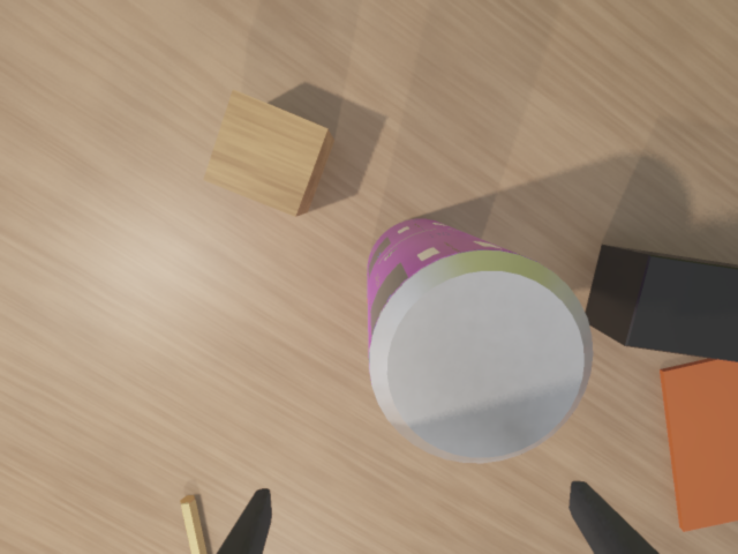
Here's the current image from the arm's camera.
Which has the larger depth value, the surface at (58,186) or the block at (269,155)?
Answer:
It's the surface at (58,186).
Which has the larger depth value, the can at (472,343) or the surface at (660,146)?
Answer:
It's the surface at (660,146).
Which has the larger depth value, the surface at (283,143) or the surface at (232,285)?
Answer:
It's the surface at (232,285).
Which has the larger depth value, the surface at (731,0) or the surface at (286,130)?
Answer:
It's the surface at (731,0).
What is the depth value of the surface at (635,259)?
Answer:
I'd estimate 202 mm.
